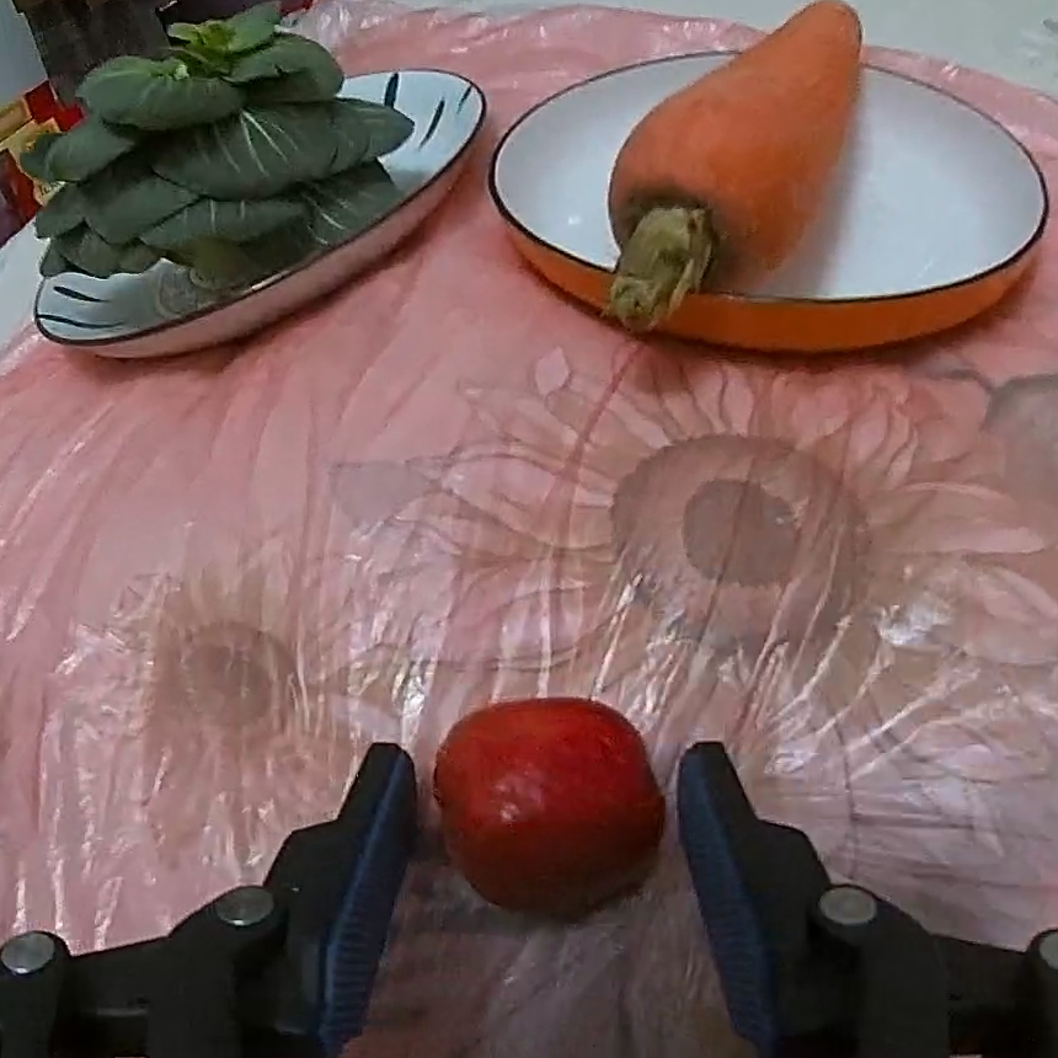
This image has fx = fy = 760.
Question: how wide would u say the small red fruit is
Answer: 33 mm

